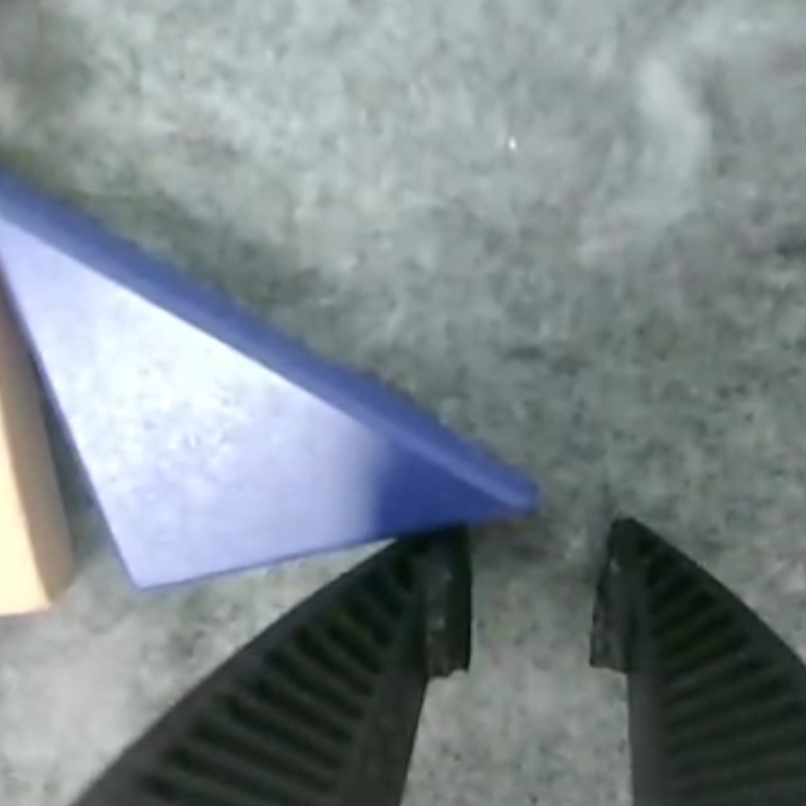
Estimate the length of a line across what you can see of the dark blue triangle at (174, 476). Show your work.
Actual size ≈ 3.1 cm
Opposite edges: (125, 563), (263, 323)
Size in pixels = √((263 - 125)² + (563 - 323)²) = 277 px
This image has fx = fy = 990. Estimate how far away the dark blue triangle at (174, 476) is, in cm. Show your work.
Distance from the camera = focal length × actual size / size in pixels = 990 × 3.1 / 277 = 11.1 cm
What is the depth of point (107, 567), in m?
0.12
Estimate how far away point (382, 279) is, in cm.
11.3
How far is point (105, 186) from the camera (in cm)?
11.1
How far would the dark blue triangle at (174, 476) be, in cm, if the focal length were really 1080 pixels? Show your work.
Distance from the camera = focal length × actual size / size in pixels = 1080 × 3.1 / 277 = 12.1 cm
